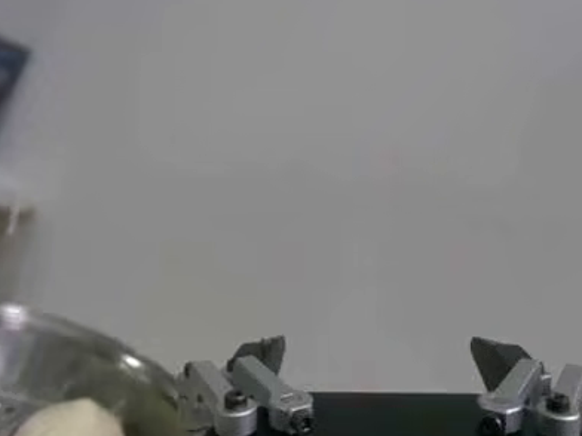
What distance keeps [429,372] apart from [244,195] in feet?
1.093

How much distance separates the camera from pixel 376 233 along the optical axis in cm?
53.3

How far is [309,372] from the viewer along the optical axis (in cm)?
54.1

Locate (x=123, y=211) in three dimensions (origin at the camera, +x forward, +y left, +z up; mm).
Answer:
(804, 254, 9)

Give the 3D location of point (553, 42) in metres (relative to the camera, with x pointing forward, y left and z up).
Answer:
(0.487, -0.273, 0.184)

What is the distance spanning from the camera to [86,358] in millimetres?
421

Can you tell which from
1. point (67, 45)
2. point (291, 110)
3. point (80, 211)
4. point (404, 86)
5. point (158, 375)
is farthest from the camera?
point (67, 45)

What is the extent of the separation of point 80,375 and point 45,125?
2.324 ft

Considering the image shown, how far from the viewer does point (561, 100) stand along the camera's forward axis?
46.6 cm

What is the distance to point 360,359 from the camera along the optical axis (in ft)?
1.669

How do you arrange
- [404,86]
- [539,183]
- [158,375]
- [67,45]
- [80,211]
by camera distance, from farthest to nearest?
[67,45] → [80,211] → [404,86] → [539,183] → [158,375]

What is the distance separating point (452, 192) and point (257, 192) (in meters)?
0.260

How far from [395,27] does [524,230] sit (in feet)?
0.993

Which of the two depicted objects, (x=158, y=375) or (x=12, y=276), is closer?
(x=158, y=375)

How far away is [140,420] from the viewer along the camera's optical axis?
1.273 ft

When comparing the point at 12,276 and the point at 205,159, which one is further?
the point at 12,276

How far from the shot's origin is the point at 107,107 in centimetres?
89.5

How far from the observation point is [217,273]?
659 millimetres

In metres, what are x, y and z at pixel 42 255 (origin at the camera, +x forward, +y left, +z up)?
(0.904, 0.421, -0.066)

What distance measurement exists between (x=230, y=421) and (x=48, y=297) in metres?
0.817

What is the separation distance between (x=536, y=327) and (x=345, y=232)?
229 mm

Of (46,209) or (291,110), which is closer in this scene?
(291,110)

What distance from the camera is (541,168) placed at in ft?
1.467
